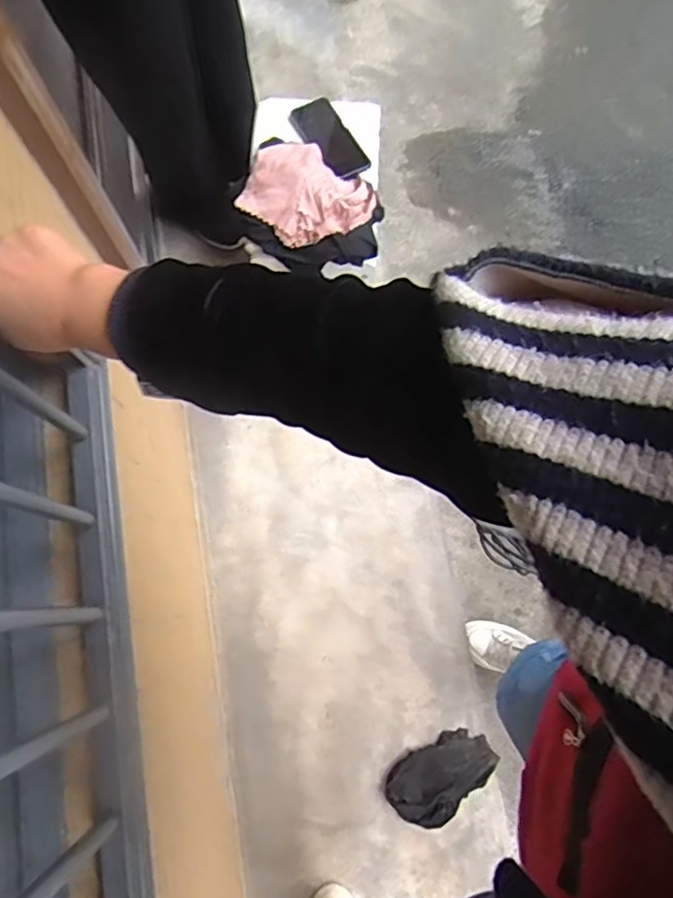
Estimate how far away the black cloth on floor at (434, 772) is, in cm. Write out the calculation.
Endpoints: (482, 734), (400, 817)
Actual size ≈ 22.3 cm
Size in the image = √((482 - 400)² + (817 - 734)²) = 117 px
Focal length ≈ 610 px
Distance = focal length × actual size / size in the image = 610 × 22.3 / 117 = 116.3 cm
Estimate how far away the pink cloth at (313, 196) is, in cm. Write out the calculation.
Endpoints: (259, 149), (362, 225)
Actual size ≈ 21.7 cm
Size in the image = √((362 - 259)² + (225 - 149)²) = 128 px
Distance = focal length × actual size / size in the image = 610 × 21.7 / 128 = 103.4 cm
